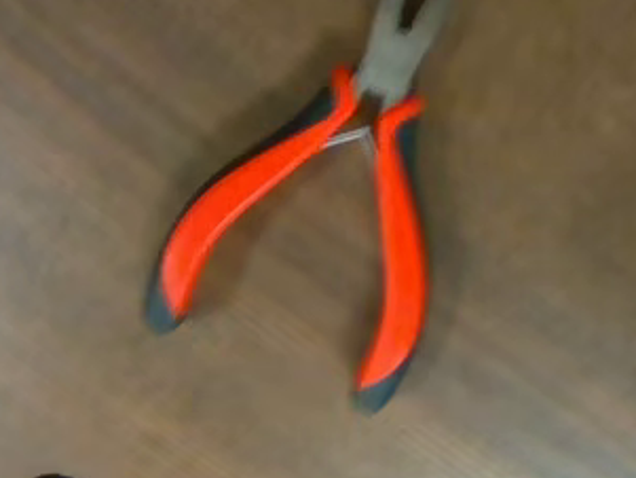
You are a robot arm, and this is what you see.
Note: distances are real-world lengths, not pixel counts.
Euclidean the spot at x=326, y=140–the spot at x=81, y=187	2.7 inches.
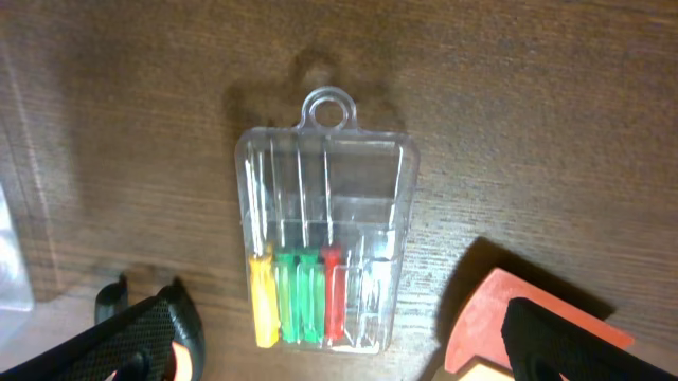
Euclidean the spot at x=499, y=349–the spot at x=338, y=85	6.4 inches.
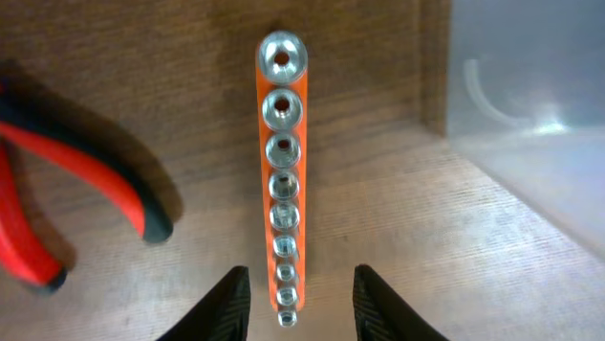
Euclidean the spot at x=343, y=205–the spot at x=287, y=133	2.0 inches.
